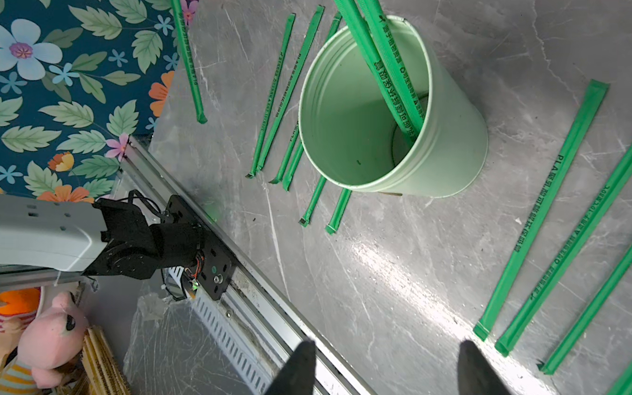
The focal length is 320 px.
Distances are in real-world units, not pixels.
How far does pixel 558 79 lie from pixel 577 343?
21.2 centimetres

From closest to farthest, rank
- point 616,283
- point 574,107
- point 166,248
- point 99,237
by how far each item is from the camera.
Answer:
1. point 616,283
2. point 574,107
3. point 99,237
4. point 166,248

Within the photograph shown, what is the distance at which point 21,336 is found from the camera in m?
0.757

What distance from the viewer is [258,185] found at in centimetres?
49.3

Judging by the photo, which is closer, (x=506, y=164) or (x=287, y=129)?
(x=506, y=164)

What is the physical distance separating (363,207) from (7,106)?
63.3cm

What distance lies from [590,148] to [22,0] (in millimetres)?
792

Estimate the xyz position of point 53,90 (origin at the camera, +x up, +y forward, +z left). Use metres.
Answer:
(0.180, 0.648, 0.453)

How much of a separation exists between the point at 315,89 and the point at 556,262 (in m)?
0.241

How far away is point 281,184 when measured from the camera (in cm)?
46.1

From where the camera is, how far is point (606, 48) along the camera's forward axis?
0.220 meters

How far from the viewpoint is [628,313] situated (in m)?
0.210

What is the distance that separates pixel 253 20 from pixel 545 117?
454 mm

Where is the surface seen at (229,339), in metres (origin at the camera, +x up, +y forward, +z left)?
(-0.193, 0.511, 0.121)

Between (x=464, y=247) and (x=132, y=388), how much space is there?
0.671 meters

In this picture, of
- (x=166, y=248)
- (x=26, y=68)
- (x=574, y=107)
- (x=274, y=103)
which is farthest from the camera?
(x=26, y=68)

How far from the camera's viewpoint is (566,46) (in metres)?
0.240

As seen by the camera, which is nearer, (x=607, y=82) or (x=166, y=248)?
(x=607, y=82)

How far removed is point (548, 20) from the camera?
0.819 feet

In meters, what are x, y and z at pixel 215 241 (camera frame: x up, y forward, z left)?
(-0.062, 0.535, 0.149)

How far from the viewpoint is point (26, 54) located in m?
0.603

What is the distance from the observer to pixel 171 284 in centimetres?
60.3

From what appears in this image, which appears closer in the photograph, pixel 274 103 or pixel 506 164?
pixel 506 164
